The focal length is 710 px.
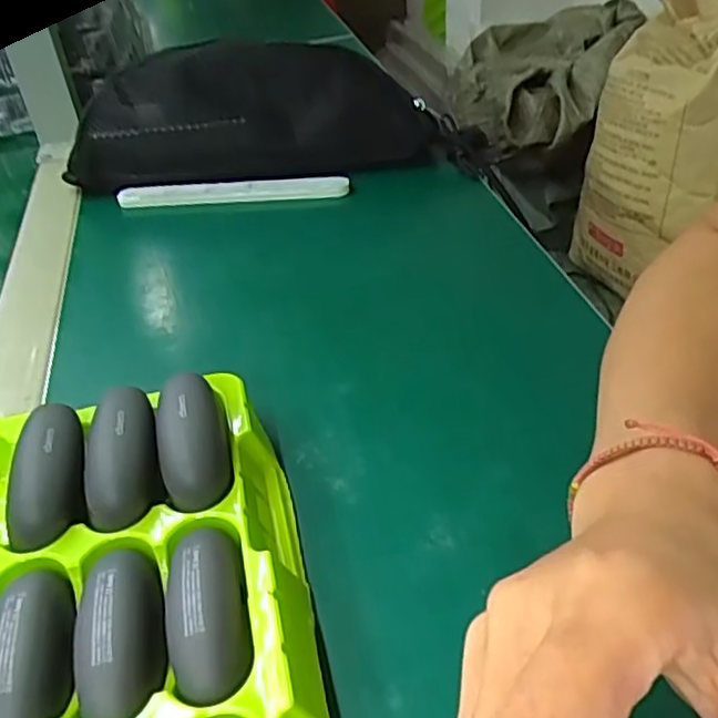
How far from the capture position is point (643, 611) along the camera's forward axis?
0.14 metres

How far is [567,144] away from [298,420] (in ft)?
3.94

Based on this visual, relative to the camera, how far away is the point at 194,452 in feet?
0.91

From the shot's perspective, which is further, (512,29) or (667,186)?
(512,29)

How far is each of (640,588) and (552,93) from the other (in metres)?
1.41

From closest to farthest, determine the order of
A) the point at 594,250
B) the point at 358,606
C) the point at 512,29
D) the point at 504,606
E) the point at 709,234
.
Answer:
the point at 504,606, the point at 358,606, the point at 709,234, the point at 594,250, the point at 512,29

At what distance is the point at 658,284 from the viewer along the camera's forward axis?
1.058ft

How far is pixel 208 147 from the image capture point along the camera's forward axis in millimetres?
542

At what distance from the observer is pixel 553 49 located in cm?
157.7

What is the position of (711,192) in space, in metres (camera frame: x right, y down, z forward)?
(0.550, -0.260, 1.107)

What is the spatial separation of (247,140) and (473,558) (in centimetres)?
38.4

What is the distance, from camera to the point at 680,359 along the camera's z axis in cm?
27.4

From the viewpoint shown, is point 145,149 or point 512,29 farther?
point 512,29

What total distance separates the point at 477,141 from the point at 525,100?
897mm

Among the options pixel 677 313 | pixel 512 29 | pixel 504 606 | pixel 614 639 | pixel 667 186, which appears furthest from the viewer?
pixel 512 29

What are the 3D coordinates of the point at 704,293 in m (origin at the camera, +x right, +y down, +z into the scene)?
(0.153, -0.029, 0.315)

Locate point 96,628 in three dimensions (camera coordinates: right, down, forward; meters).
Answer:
(-0.085, 0.087, 0.229)

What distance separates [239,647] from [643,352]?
0.19 meters

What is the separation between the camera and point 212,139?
0.54m

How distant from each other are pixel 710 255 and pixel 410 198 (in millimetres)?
265

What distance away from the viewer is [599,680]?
12.5 cm

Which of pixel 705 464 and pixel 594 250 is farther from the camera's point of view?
pixel 594 250

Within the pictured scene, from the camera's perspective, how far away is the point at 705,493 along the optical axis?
20.6 centimetres
